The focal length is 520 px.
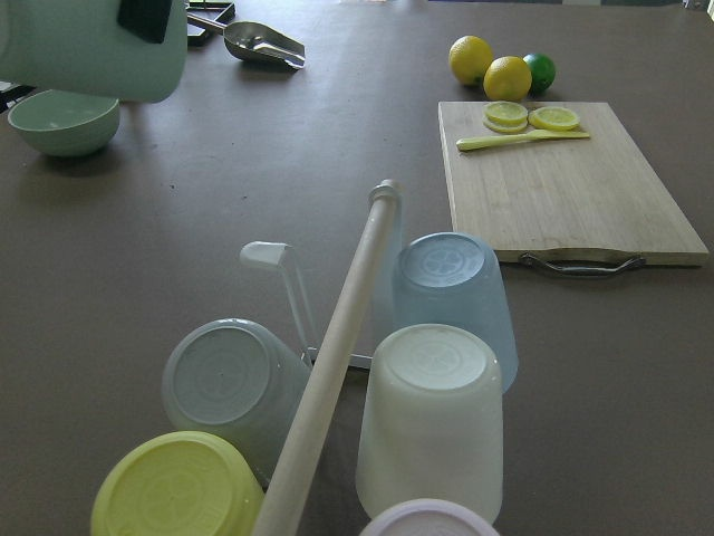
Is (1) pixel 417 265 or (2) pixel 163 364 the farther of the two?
(2) pixel 163 364

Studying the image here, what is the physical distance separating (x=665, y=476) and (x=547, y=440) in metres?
0.077

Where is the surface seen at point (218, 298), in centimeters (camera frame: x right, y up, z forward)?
(-13.0, -2.6, 48.4)

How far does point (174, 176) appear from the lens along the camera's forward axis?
25.28 inches

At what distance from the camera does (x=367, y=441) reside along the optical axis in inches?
9.79

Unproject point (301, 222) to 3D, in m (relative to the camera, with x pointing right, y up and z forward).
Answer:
(-0.061, 0.053, 0.567)

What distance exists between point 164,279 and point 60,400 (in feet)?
0.470

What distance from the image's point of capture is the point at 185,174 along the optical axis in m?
0.646

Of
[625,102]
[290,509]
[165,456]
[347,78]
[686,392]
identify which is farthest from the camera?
[347,78]

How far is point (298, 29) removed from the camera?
1.034 meters

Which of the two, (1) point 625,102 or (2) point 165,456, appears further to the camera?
(1) point 625,102

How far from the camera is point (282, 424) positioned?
0.772ft

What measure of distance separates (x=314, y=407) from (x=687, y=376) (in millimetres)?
348

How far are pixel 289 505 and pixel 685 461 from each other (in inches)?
12.37

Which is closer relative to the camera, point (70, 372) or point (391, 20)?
point (70, 372)

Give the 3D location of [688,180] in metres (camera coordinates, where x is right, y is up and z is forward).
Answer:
(0.390, 0.107, 0.608)

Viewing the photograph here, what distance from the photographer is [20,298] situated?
491 mm

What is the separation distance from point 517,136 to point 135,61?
51.0 cm

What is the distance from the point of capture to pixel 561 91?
794mm

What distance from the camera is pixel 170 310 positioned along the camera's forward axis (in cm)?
47.4

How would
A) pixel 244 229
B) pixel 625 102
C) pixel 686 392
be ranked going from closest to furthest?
pixel 686 392 < pixel 244 229 < pixel 625 102

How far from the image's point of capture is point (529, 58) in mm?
767

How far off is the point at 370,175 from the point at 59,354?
381 mm
